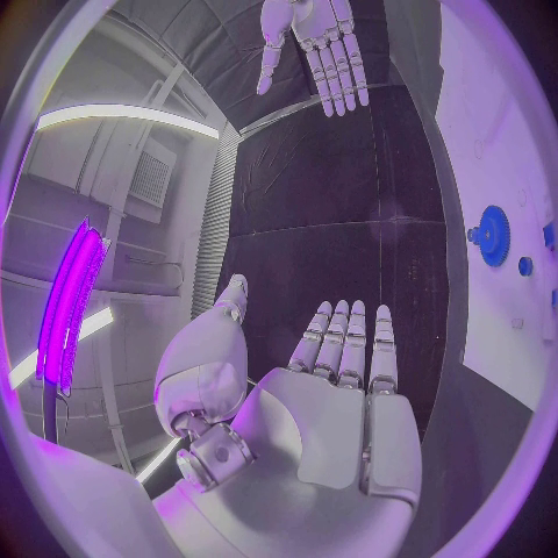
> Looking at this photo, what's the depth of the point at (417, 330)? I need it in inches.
Approx. 21.8 inches
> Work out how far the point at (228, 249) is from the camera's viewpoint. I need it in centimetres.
Approx. 108.6 centimetres
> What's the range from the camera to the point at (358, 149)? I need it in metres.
Approx. 0.681 metres
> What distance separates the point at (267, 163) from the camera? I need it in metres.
Approx. 0.967 metres
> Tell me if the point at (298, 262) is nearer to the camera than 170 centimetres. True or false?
True
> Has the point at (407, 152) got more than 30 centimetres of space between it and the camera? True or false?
True
